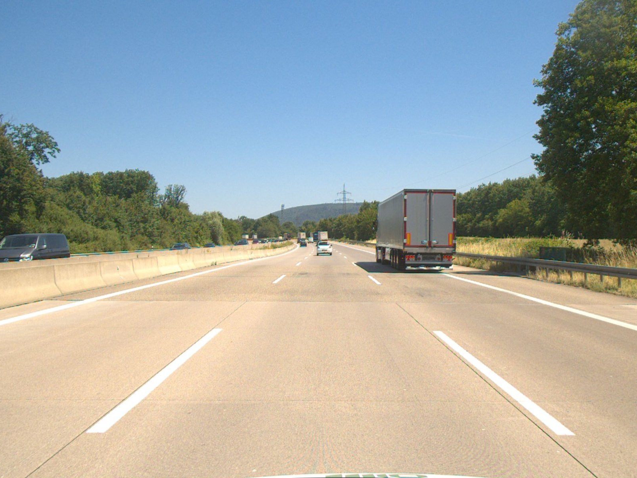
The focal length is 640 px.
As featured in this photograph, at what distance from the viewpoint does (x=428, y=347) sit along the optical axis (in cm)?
932

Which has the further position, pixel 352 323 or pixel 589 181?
pixel 589 181

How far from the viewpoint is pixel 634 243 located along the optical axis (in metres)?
28.5

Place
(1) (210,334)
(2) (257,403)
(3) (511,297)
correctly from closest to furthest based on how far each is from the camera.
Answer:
(2) (257,403) < (1) (210,334) < (3) (511,297)

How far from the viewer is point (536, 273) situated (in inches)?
1085

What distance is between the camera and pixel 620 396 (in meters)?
6.38

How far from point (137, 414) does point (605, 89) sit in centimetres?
2906

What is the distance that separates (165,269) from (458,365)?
888 inches

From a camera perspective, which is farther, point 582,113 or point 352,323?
point 582,113

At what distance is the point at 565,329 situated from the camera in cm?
1129

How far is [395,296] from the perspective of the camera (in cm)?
1784

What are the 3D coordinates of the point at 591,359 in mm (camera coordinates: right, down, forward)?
(3590, 1513, 8353)

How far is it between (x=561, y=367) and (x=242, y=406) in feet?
13.6

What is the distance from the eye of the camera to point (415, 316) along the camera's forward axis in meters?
13.1

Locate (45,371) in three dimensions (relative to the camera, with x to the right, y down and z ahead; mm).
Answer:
(-3164, 1468, 7582)

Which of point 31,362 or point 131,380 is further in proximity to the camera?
point 31,362

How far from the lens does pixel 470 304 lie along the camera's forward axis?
51.3 feet

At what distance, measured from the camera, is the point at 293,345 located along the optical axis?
9.45 metres

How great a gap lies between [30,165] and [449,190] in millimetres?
65512

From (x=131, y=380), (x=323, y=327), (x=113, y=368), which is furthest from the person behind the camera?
(x=323, y=327)

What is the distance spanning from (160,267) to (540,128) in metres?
19.1

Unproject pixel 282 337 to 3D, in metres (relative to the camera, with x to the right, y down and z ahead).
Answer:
(-0.58, 1.50, 10.37)

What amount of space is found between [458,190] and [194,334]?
2205 cm
